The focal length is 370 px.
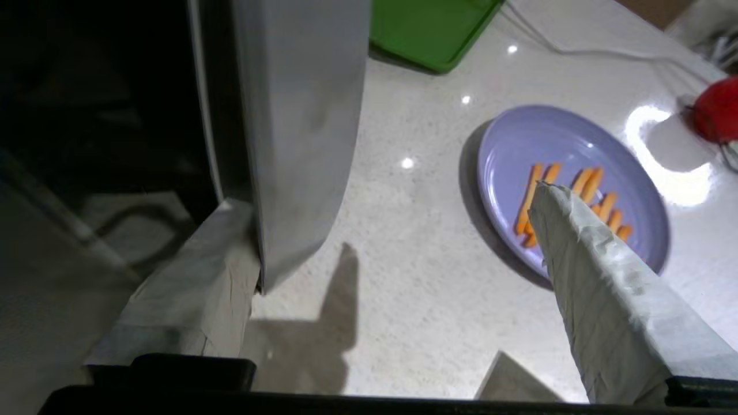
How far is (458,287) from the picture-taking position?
27.9cm

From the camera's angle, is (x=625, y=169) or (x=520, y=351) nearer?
(x=520, y=351)

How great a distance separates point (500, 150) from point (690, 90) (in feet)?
1.285

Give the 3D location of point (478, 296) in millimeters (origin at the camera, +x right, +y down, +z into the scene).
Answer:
(82, 67, 282)

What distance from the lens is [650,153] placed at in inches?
17.07

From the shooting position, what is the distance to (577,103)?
16.94 inches

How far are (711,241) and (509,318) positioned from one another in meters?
0.289

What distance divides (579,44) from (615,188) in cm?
22.6

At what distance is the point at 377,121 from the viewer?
13.05 inches

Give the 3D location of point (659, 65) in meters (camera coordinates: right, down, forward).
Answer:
(0.415, -0.205, 0.526)

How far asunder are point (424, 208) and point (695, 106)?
0.441m

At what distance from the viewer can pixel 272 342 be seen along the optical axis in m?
0.232

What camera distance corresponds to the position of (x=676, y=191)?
418 millimetres

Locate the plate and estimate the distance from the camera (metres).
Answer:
(519, 139), 0.366 metres

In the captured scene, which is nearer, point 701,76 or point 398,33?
point 398,33

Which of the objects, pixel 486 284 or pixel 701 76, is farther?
pixel 701 76

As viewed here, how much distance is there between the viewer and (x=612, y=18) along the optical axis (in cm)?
54.0

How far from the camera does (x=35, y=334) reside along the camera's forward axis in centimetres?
20.0
